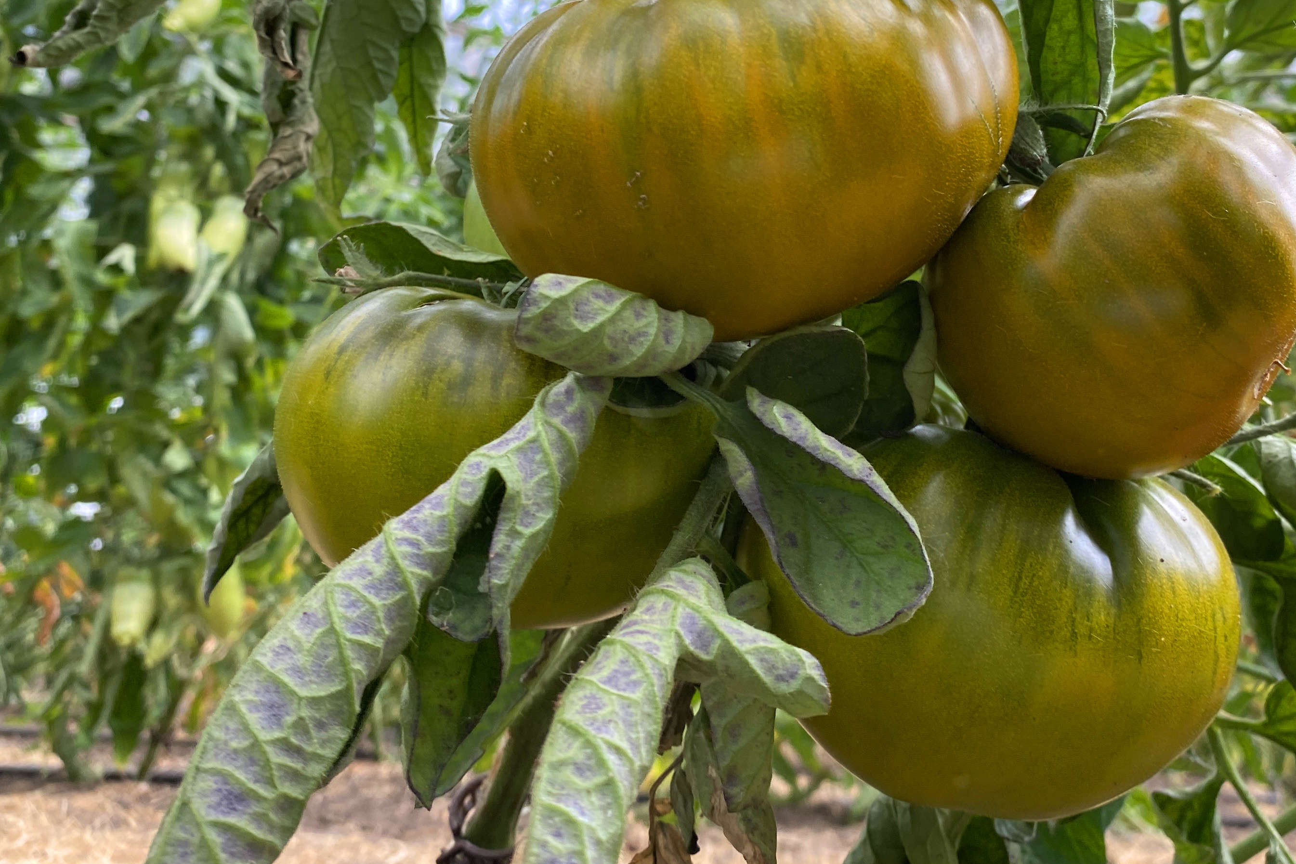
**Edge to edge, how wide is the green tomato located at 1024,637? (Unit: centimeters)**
Looks like 9cm.

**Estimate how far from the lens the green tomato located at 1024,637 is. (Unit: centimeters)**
It's roughly 39cm from the lens.

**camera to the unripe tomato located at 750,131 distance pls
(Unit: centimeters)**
Maybe 36cm.

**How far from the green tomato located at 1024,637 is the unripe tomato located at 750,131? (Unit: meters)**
roughly 0.11m

